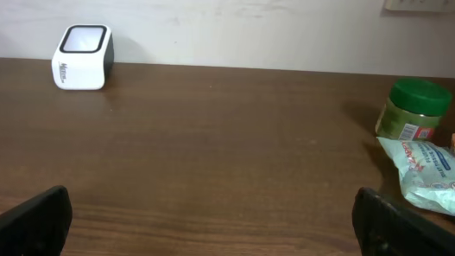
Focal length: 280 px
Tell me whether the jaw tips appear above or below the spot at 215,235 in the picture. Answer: above
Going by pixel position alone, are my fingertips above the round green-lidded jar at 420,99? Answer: no
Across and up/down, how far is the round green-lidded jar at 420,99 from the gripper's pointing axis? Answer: 10.4 inches right / 2.9 inches down
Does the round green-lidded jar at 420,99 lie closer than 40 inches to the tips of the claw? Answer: yes
